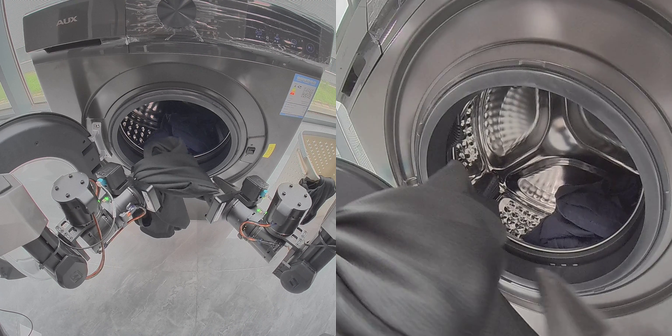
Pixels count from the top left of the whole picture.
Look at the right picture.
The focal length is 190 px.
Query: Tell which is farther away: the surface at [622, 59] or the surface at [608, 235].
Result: the surface at [608, 235]
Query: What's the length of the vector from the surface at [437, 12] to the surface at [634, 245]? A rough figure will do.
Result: approximately 33cm
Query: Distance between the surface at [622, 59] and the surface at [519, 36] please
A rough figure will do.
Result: approximately 8cm
